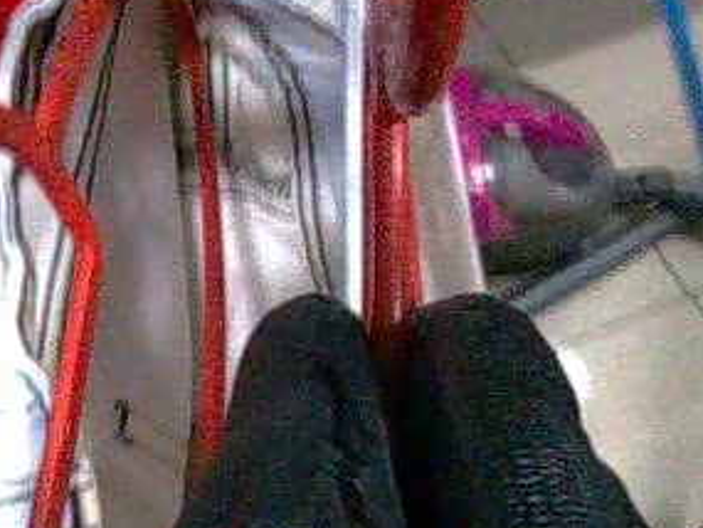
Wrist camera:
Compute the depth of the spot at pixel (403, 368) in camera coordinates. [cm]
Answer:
It's 9 cm away.
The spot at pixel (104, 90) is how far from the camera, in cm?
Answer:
Roughly 20 cm.
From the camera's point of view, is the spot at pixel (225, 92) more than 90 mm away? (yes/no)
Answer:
yes
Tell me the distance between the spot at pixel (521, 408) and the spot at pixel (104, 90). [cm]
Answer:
Roughly 15 cm.
